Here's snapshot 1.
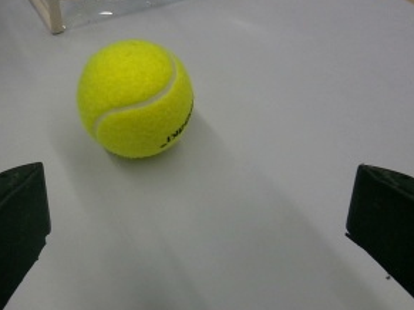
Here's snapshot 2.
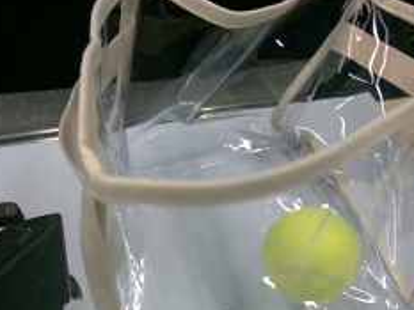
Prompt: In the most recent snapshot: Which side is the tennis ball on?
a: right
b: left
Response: a: right

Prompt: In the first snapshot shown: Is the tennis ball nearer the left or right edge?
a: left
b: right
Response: a: left

